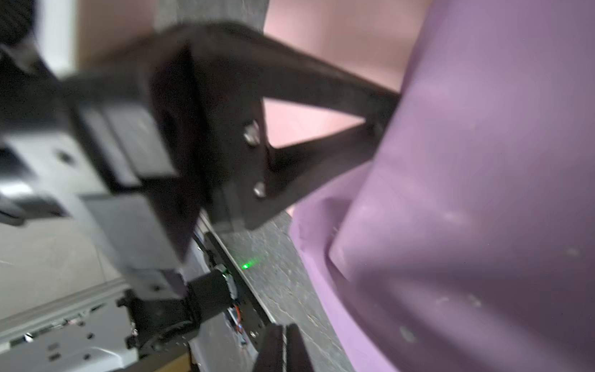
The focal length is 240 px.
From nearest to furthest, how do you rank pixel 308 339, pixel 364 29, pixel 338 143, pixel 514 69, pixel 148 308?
1. pixel 514 69
2. pixel 338 143
3. pixel 364 29
4. pixel 308 339
5. pixel 148 308

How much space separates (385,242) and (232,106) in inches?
2.55

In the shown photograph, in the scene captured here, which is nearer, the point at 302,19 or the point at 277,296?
the point at 302,19

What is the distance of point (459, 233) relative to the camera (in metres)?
0.066

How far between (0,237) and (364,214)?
65.4cm

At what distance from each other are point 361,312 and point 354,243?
2.5 cm

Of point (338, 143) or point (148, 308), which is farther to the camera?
point (148, 308)

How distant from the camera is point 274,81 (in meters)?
0.073

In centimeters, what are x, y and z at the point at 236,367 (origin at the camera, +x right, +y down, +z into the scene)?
(-11.9, 32.7, 44.6)

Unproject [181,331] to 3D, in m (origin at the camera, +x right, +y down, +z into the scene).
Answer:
(-0.149, 0.175, 0.295)

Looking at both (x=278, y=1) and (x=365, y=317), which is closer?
(x=365, y=317)

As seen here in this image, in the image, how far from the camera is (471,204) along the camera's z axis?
0.207ft

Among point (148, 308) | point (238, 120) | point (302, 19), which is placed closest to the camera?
point (238, 120)

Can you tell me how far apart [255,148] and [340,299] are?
2.66 inches

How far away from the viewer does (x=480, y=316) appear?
6.6cm

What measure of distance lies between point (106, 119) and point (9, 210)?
2.98 inches

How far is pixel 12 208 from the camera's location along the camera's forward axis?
7.8 centimetres

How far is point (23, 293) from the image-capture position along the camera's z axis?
1.537 feet

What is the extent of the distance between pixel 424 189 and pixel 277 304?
27.3cm

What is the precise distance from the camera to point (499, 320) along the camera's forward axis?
0.063 m

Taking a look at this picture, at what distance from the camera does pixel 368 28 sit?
0.507 ft

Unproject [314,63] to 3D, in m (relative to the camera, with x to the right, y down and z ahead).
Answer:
(0.005, -0.037, 0.080)

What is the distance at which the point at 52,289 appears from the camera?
1.646ft
